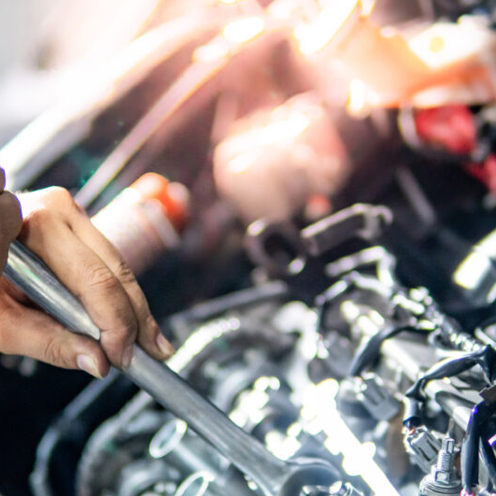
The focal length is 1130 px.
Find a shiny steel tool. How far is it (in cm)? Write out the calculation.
Location: (171, 390)
Edges: (7, 259), (300, 491)
Size in the image = sqrt((300 - 7)**2 + (491 - 259)**2) = 374 px
True size ~ 20.0 cm
Distance = focal length * true size / size in the image = 1130 * 20.0 / 374 = 60.4 cm
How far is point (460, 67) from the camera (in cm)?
80.7
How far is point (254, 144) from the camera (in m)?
0.837
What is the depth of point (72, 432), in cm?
80.5
